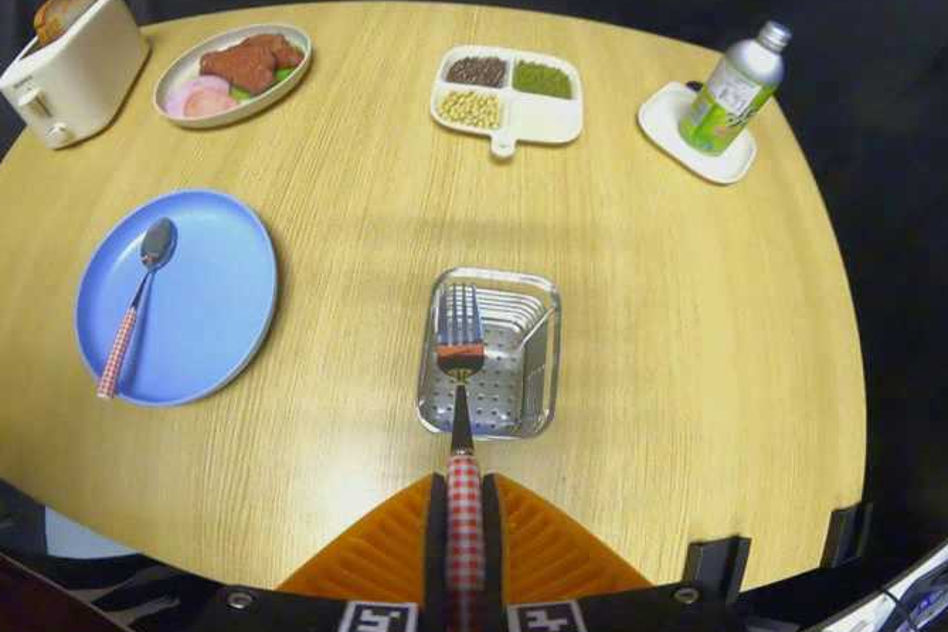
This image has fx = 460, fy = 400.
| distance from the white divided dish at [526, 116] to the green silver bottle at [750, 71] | 8.8 inches. |
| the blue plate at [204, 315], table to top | 0.8 inches. |
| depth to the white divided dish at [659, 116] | 17.3 inches. |
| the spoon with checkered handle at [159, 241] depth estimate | 13.5 inches. |
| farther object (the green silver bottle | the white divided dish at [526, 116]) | The white divided dish. |
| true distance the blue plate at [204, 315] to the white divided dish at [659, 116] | 19.5 inches. |
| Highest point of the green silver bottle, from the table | 7.2 inches. |
